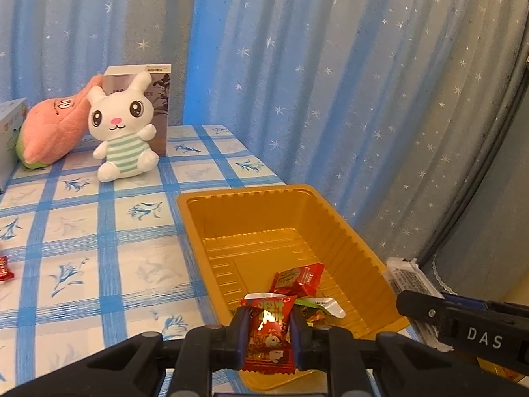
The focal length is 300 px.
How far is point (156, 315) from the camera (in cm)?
31.2
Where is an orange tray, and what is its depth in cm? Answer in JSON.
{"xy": [249, 234], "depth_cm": 44.8}
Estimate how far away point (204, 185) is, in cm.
52.2
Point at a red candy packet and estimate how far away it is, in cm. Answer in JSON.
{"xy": [299, 282], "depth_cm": 33.7}
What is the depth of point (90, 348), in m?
0.258
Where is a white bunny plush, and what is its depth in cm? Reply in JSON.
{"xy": [119, 118], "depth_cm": 42.4}
